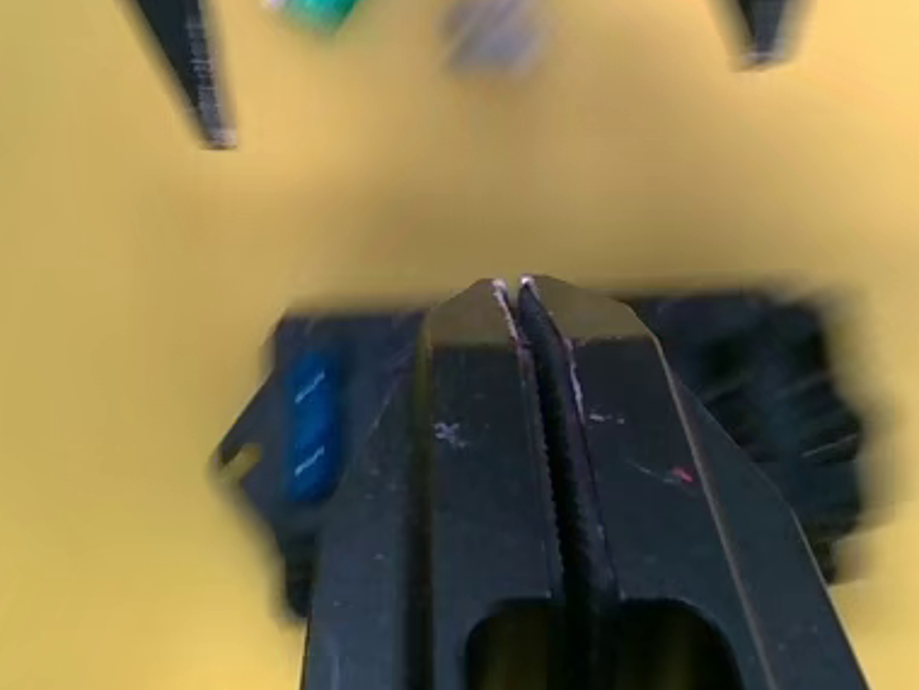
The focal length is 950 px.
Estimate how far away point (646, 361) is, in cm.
7.3
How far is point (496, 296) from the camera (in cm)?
8.7
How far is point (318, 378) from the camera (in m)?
0.146
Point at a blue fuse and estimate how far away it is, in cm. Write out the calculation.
Location: (315, 453)
Endpoints: (315, 354), (315, 502)
Size in the image = 502 − 354 = 148 px
Real size ≈ 2.2 cm
Depth = focal length × real size / size in the image = 950 × 2.2 / 148 = 14.1 cm
